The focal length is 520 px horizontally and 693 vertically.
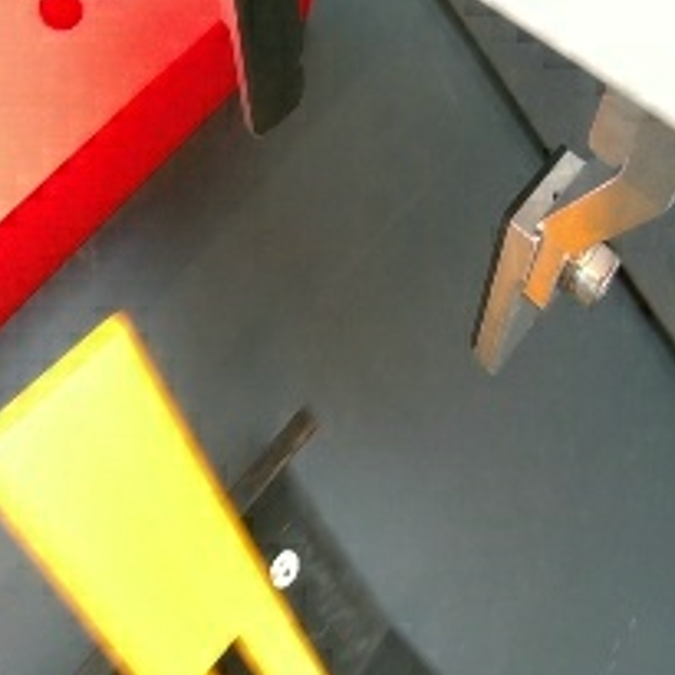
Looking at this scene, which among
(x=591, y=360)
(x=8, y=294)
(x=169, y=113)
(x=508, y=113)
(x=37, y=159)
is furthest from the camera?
(x=508, y=113)

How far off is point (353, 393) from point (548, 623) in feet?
0.408

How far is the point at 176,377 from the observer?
0.733 feet

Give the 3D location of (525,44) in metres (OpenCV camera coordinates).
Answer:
(0.110, -0.129, 0.291)

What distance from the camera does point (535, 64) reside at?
291mm

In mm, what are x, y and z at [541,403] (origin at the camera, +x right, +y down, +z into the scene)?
(108, 26, 270)

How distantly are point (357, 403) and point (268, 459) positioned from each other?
0.086 metres

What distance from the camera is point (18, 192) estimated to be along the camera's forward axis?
0.173 metres

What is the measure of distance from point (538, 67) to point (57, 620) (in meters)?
0.311

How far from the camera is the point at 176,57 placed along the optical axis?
0.654 feet

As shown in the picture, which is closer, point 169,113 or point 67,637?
point 67,637

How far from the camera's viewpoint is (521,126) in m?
0.307

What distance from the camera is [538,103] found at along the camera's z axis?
0.295 m

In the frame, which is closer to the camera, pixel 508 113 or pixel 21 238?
pixel 21 238

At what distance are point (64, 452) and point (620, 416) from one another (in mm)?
274

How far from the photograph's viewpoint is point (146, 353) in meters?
0.222

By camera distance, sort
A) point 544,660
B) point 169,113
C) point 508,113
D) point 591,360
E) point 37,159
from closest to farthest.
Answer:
point 37,159, point 169,113, point 544,660, point 591,360, point 508,113

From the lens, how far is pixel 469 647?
0.234m

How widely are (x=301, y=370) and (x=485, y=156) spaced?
14.8cm

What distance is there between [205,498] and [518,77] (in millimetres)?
258

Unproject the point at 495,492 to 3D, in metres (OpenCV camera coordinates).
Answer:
(0.078, 0.057, 0.252)

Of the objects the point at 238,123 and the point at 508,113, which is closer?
the point at 238,123

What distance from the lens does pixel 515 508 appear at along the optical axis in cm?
25.3
